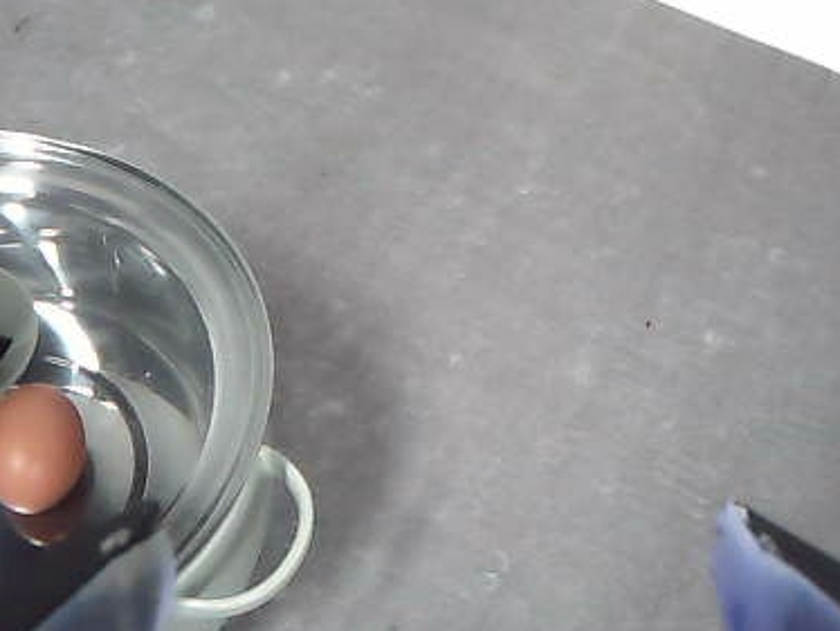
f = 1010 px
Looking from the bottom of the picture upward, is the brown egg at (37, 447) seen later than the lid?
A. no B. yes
A
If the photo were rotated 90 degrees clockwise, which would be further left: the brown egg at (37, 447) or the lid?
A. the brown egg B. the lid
A
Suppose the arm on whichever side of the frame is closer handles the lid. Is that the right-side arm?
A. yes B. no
B
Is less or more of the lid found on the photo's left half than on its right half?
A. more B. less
A
